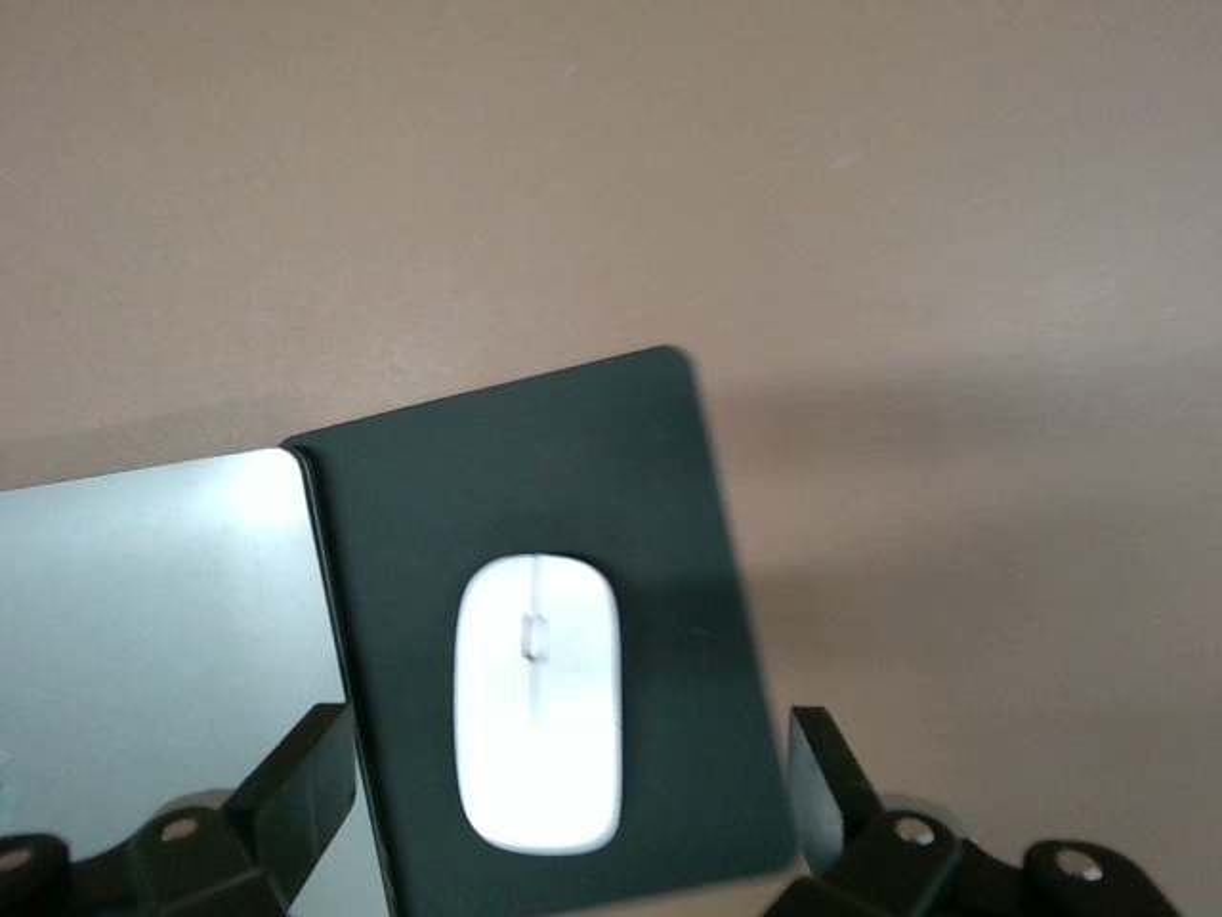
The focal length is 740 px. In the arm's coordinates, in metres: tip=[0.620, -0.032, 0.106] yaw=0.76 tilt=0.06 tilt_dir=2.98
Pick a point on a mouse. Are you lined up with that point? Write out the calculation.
Mouse: pixel (537, 635)
Spot straight below the gripper: (600, 627)
Error right in the image: about -0.023 m
Error up in the image: about -0.002 m
Image right, in the arm's axes = (cos(yaw), sin(yaw)) = (cos(0.76), sin(0.76)) = (0.725, 0.689)
Image up, in the arm's axes = (-sin(yaw), cos(yaw)) = (-0.689, 0.725)
Move = error right * image right + error up * image up = -0.023 * (0.725, 0.689) + (-0.002) * (-0.689, 0.725) = (-0.015, -0.017) m
Goal = tip + move = (0.620, -0.032) + (-0.015, -0.017) = (0.605, -0.049) m
Distance to move = sqrt((-0.015)^2 + (-0.017)^2) = 0.023 m
Lined up (within 0.02 m)? 0.023 >= 0.02, so no
